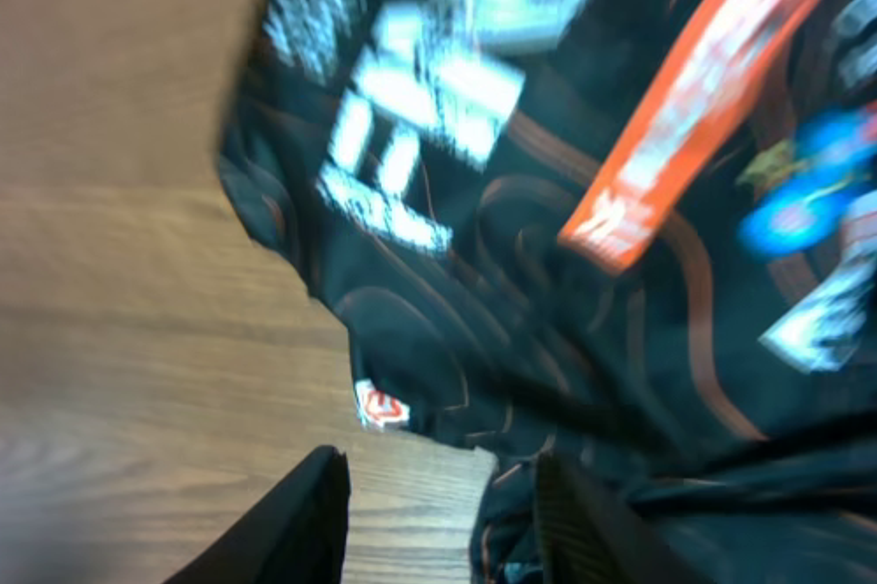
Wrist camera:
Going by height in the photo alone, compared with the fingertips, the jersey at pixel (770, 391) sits higher.
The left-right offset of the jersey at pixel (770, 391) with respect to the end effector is 11 centimetres right.
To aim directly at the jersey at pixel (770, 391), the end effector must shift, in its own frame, down.
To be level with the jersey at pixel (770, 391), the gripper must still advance 9 centimetres.
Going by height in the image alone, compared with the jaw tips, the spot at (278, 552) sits lower.
